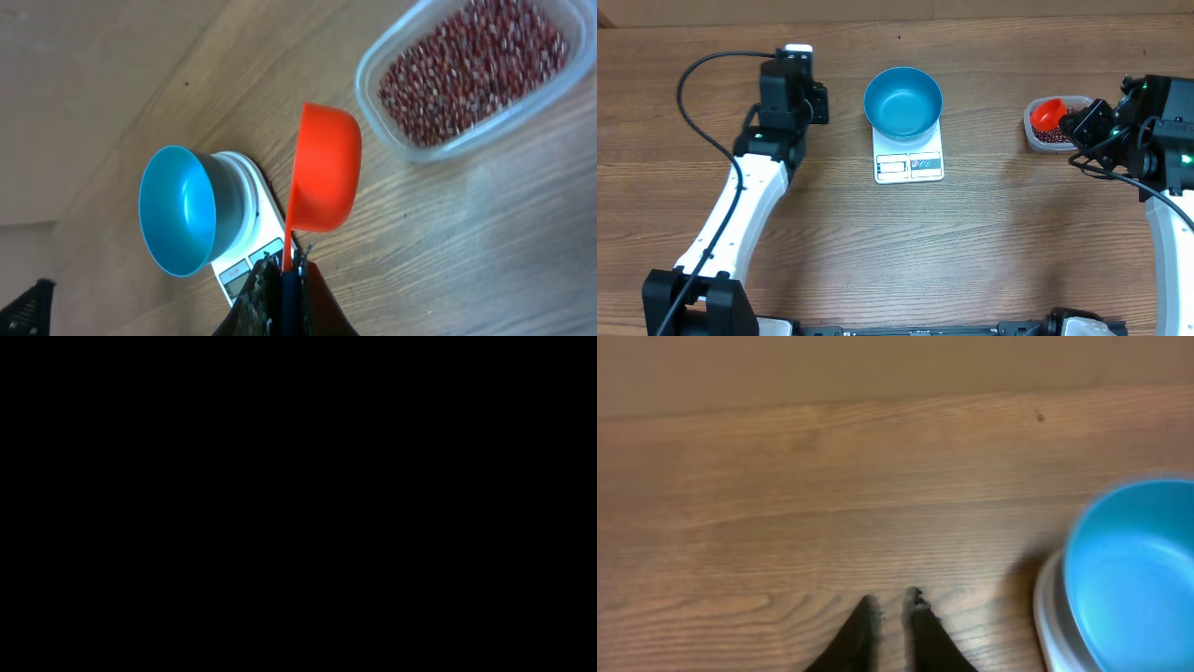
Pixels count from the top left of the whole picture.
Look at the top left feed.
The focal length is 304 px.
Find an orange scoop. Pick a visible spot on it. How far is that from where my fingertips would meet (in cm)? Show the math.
Where the fingertips would meet: pixel (295, 277), depth ≈ 9.5 cm
Orange scoop: pixel (327, 168), depth ≈ 12.0 cm
Forward = object depth − fingertip depth = 12.0 − 9.5 = 2.5 cm
Right of the fingertips ≈ 1.2 cm
Down from the fingertips ≈ -3.4 cm
Distance = √(forward² + right² + down²) = √(2.5² + 1.2² + (-3.4)²) = 4.4 cm
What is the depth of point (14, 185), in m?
0.669
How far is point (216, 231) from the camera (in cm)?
33.9
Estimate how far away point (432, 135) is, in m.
0.267
